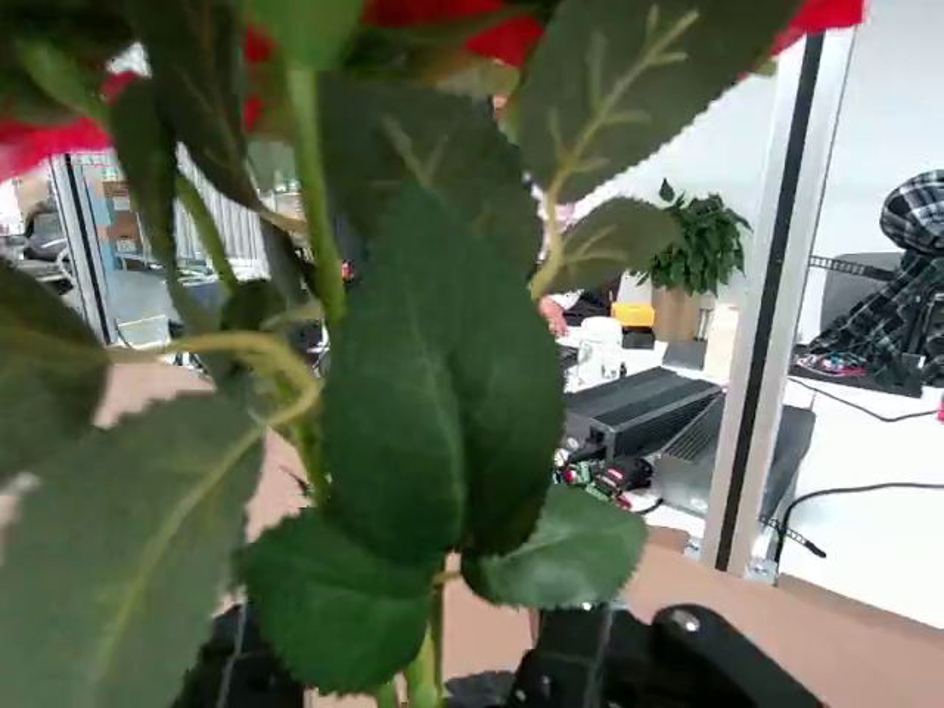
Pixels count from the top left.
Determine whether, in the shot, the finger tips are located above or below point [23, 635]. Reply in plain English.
In the shot, the finger tips are above point [23, 635].
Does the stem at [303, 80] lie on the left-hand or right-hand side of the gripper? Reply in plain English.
Horizontally, the stem at [303, 80] is offset from the gripper to the left.
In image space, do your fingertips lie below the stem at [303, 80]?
Yes.
